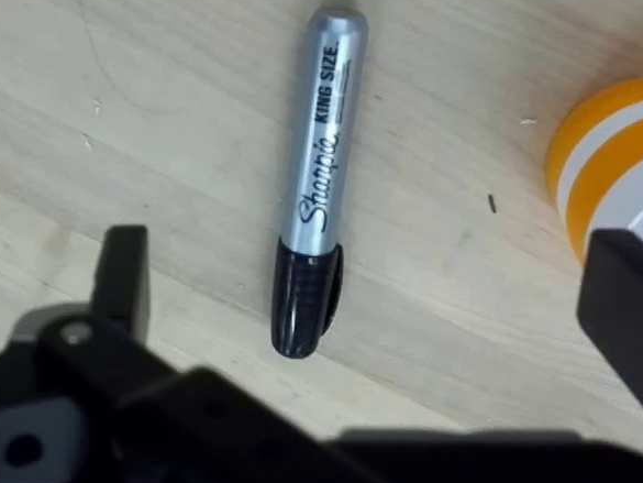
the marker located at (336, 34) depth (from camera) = 0.270 m
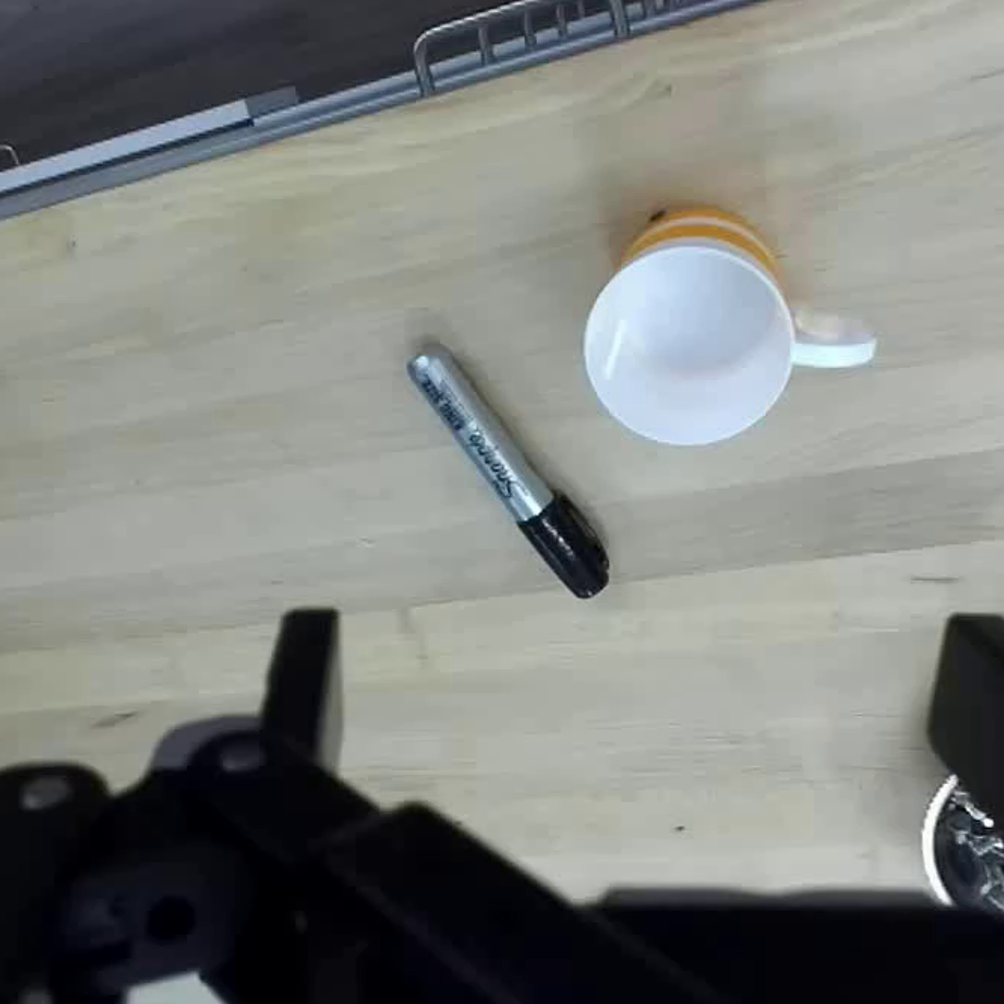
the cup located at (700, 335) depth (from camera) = 0.394 m
